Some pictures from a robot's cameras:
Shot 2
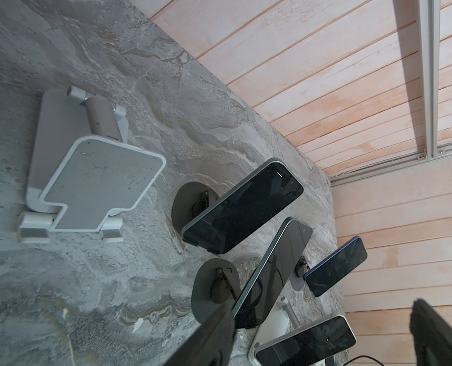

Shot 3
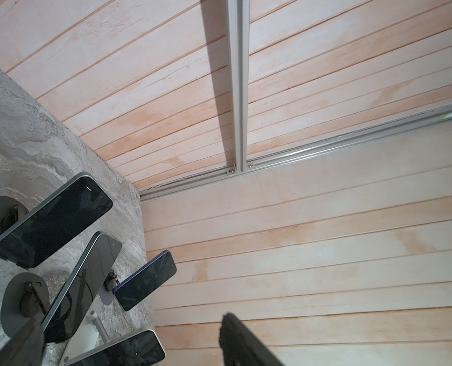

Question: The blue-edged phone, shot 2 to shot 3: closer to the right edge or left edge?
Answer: Left edge.

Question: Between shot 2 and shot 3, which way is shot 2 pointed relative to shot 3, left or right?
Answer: Left.

